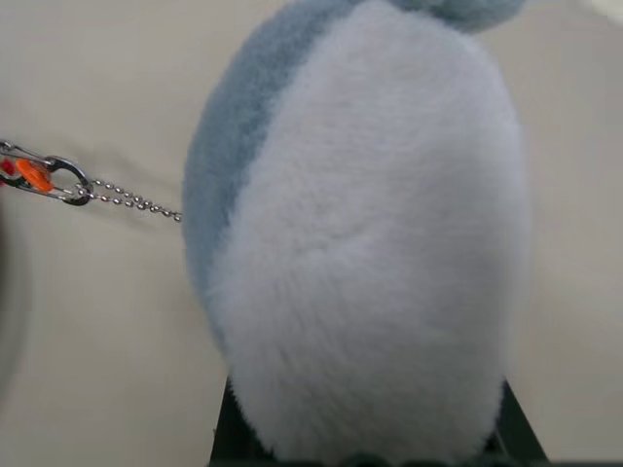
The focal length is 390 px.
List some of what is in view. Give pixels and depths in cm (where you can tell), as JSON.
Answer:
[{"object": "thin chain", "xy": [128, 199]}, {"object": "small grey-and-white plush pouch", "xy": [370, 244], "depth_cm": 5.5}]

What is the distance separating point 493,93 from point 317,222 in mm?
36

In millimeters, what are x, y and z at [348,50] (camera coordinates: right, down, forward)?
(6, -28, 58)

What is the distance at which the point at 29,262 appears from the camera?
14.1cm

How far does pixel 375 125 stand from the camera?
0.188 ft

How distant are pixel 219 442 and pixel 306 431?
0.018 metres

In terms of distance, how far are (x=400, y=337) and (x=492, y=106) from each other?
0.129 ft

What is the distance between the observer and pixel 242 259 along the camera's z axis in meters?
0.062

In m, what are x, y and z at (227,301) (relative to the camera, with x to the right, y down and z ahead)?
(-0.013, 0.011, 0.063)

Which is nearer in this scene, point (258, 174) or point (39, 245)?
point (258, 174)

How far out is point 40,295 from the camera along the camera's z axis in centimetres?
13.8

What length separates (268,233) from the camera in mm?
60

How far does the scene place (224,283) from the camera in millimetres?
64

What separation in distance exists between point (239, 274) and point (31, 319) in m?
0.117

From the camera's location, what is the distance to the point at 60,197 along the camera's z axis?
5.74 inches

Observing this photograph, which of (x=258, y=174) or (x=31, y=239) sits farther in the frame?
(x=31, y=239)

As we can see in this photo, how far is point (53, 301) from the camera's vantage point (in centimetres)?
13.8
